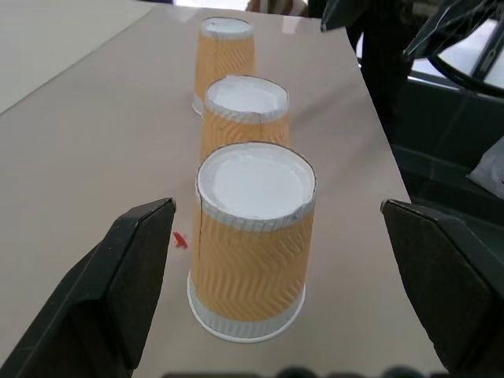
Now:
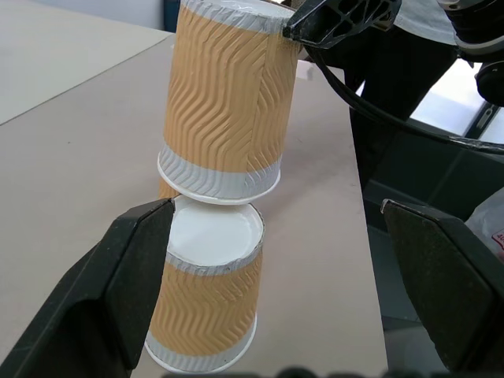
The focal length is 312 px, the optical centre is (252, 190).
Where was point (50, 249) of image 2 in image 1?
[83, 233]
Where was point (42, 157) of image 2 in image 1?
[53, 142]
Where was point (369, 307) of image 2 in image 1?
hidden
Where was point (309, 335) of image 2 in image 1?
[366, 288]
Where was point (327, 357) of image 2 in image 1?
[389, 308]
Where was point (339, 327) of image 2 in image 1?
[395, 278]
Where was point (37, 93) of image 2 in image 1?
[31, 78]
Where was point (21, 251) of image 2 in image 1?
[53, 239]
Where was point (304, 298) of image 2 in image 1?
[353, 253]
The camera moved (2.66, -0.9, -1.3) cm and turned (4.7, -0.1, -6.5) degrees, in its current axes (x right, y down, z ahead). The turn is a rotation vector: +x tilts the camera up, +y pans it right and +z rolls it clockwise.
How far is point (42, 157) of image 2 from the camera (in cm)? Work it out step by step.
Same point in image 1: (53, 142)
Lens distortion: small
With the camera's turn undone = (53, 142) rotated by (-4.7, 0.1, 6.5) degrees = (61, 146)
Shift in x = 61 - 42 = 19 px
Pixels from centre = 61 - 252 = -191 px
Depth = (focal length * move right - pixels from centre * move ahead) / shift = (312 * 2.66 - (-191) * (-1.3)) / 19 = (829.92 - 248.3) / 19 = 581.62 / 19 = 30.6 cm
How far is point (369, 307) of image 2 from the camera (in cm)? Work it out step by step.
Same point in image 1: hidden, so can't triangulate
Depth by eye: about 22.2 cm
